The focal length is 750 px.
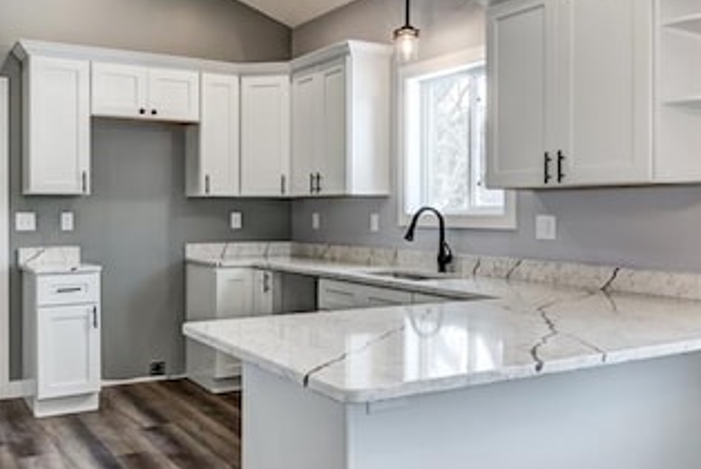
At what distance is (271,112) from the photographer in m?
5.39

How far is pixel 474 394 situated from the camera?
204 centimetres

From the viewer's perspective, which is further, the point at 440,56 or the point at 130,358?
the point at 130,358

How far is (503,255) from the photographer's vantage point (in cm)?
404

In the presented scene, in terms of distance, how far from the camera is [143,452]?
12.5ft

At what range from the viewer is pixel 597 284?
347cm

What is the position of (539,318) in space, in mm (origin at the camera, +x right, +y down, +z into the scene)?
(628, 278, 2517)

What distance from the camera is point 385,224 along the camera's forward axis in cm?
494

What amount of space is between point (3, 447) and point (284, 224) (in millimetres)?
2750

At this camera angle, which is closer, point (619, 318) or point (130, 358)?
point (619, 318)

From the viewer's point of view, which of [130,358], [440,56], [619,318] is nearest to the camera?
[619,318]

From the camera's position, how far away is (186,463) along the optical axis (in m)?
3.66

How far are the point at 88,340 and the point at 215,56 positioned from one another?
2.34 metres

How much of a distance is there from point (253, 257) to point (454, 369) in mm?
4111

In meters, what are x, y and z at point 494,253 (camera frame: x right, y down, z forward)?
(0.78, 0.10, 4.10)

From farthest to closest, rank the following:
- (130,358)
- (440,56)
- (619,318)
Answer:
1. (130,358)
2. (440,56)
3. (619,318)

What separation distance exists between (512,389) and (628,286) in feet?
4.71

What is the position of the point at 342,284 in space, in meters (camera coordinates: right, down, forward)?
(-0.05, 0.28, 4.24)

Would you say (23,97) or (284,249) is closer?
(23,97)

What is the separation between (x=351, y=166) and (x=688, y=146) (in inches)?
89.9

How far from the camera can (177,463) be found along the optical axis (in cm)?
365

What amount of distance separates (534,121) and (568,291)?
772mm

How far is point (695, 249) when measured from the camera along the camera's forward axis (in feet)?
10.0
